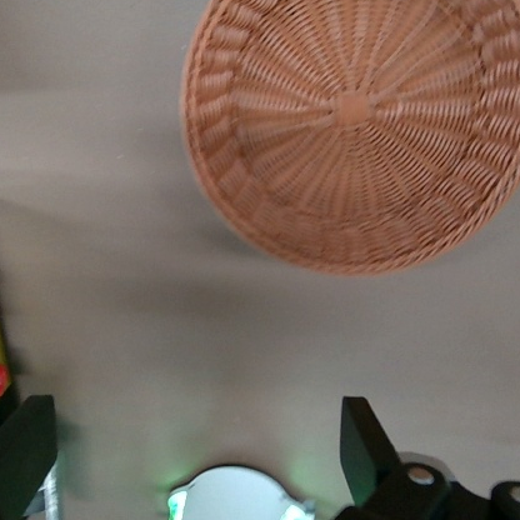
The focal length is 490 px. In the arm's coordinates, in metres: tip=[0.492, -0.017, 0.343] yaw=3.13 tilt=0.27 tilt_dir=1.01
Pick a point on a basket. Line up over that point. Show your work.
Basket: pixel (368, 104)
Where the gripper would land: (272, 169)
Gap right in the image ≈ 0.084 m
Gap up in the image ≈ 0.061 m
Image right, in the arm's axes = (cos(yaw), sin(yaw)) = (cos(3.13), sin(3.13)) = (-1.000, 0.012)
Image up, in the arm's axes = (-sin(yaw), cos(yaw)) = (-0.012, -1.000)
Move = gap right × image right + gap up × image up = 0.084 × (-1.000, 0.012) + 0.061 × (-0.012, -1.000) = (-0.085, -0.060) m
Goal = tip + move = (0.492, -0.017) + (-0.085, -0.060) = (0.407, -0.077) m
Length of the move = √((-0.085)² + (-0.060)²) = 0.104 m
Lined up already (within 0.02 m)? 0.104 ≥ 0.02, so no
